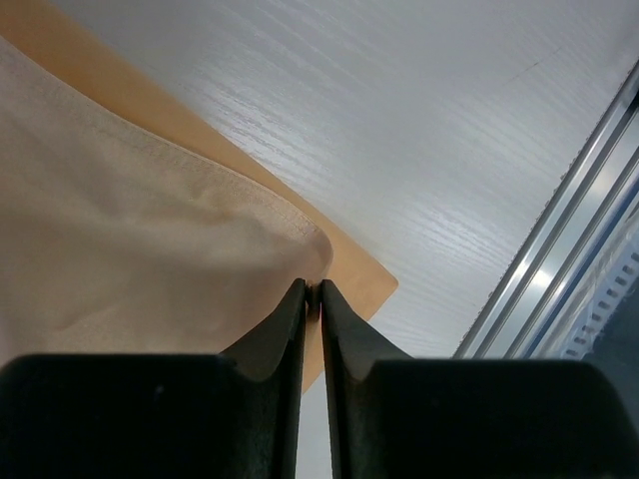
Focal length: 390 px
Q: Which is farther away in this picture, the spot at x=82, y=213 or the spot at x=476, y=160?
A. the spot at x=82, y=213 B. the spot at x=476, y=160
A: B
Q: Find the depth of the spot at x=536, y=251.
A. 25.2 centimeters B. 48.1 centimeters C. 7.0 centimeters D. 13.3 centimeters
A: A
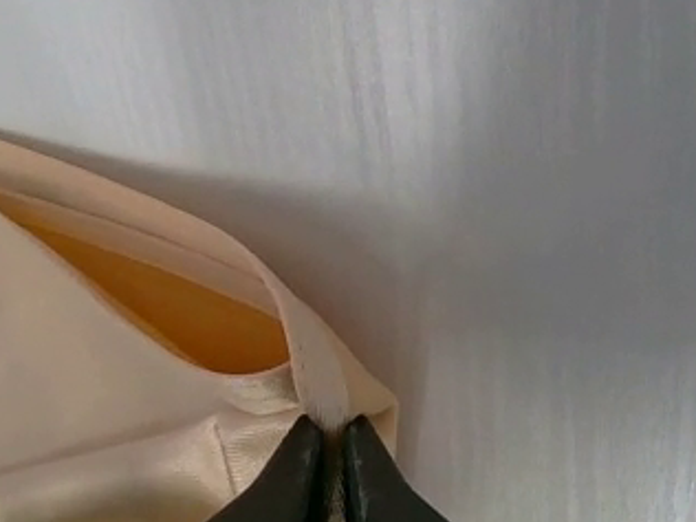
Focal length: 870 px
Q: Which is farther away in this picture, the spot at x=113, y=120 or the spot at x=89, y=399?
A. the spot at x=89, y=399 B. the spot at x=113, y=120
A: A
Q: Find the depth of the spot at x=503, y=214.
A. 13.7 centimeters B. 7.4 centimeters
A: A
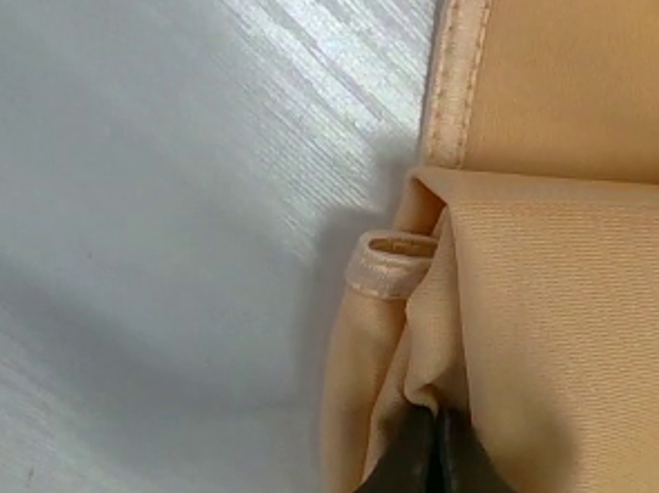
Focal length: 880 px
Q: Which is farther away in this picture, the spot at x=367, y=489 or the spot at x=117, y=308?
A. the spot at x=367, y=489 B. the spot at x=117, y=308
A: B
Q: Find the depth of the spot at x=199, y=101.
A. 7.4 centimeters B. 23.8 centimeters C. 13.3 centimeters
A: C
